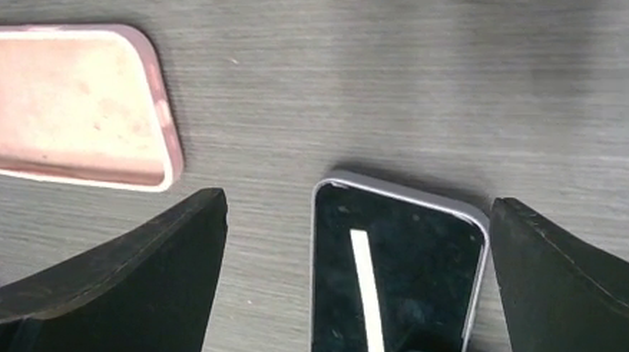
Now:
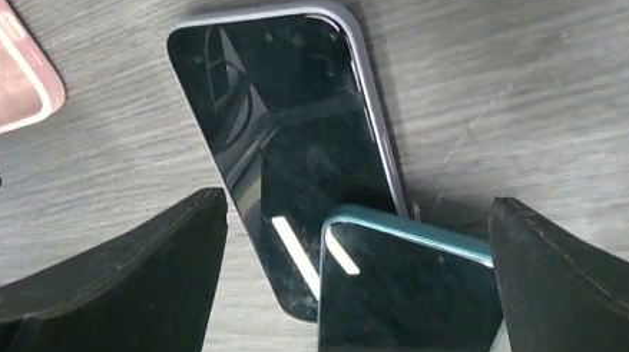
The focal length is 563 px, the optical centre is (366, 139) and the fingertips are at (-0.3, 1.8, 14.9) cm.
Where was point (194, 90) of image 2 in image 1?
[324, 225]
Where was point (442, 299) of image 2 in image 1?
out of view
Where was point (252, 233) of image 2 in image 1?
[317, 339]
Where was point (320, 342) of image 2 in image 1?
out of view
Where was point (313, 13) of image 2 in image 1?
[462, 216]
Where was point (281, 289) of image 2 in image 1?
out of view
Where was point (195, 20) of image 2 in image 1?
[355, 182]
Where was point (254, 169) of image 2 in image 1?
[347, 296]
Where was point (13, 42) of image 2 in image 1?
[161, 127]
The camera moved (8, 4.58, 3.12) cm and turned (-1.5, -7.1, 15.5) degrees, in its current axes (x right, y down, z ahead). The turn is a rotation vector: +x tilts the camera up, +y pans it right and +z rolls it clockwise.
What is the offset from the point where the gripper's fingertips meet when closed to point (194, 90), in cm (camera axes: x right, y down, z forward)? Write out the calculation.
Same point in image 1: (324, 225)
Lens distortion: small
With the camera's turn undone = (324, 225) rotated by (1.5, 7.1, -15.5) degrees = (416, 209)
Parallax in x = 416 − 194 = 222 px
Pixels from centre = 416 − 366 = 50 px
Depth = (focal length × move right − pixels from centre × move ahead) ÷ parallax = (563 × 8 − 50 × 3.12) ÷ 222 = (4504 − 156) ÷ 222 = 4348 ÷ 222 = 19.6 cm
Right of the camera = (x − centre x) × depth ÷ focal length = (194 − 366) × 19.6 ÷ 563 = -6.0 cm
Down from the camera = (y − centre y) × depth ÷ focal length = (90 − 139) × 19.6 ÷ 563 = -1.7 cm
Offset = (right, down, depth) − fingertips = (-6.0, -1.7, 19.6) − (-0.3, 1.8, 14.9) = (-5.7, -3.5, 4.7) cm
Would the fingertips close on that exact spot? no
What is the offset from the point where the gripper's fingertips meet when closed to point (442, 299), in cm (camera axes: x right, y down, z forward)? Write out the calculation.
Same point in image 1: out of view, so can't triangulate
Depth by eye ≈ 20.2 cm
Right of the camera = (x − centre x) × depth ÷ focal length = (442 − 366) × 20.2 ÷ 563 = 2.7 cm
Down from the camera = (y − centre y) × depth ÷ focal length = (299 − 139) × 20.2 ÷ 563 = 5.7 cm
Offset = (right, down, depth) − fingertips = (2.7, 5.7, 20.2) − (-0.3, 1.8, 14.9) = (3.0, 3.9, 5.3) cm
Would the fingertips close on that exact spot? no
